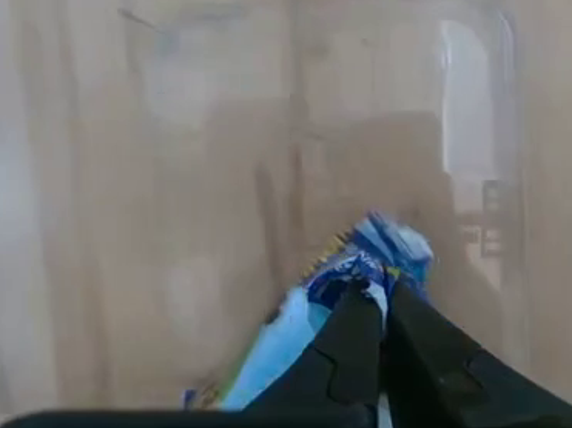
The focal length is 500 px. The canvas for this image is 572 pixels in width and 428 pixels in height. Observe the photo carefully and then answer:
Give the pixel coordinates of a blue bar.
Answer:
[293,339]

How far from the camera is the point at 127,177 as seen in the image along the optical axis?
0.721 feet

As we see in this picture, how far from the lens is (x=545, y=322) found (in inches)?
7.25

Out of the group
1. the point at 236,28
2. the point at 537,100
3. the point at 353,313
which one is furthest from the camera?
the point at 236,28

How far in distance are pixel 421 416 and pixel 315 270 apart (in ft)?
0.421

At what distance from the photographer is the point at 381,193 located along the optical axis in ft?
0.636

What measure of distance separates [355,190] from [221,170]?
56 mm

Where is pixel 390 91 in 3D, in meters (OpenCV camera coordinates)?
(0.041, -0.047, 0.188)

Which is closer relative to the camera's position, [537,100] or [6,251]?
[537,100]

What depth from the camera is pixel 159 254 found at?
0.221m

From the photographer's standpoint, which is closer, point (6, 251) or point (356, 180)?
point (356, 180)

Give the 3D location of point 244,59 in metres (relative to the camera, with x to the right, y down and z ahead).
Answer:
(-0.016, -0.061, 0.201)

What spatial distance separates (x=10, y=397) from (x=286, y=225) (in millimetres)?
162

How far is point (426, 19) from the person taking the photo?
182 millimetres

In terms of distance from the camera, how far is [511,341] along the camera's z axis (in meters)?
0.189

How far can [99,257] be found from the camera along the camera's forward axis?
0.228 metres

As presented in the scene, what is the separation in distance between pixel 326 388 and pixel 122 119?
0.184 m

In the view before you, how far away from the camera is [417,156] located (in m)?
0.189
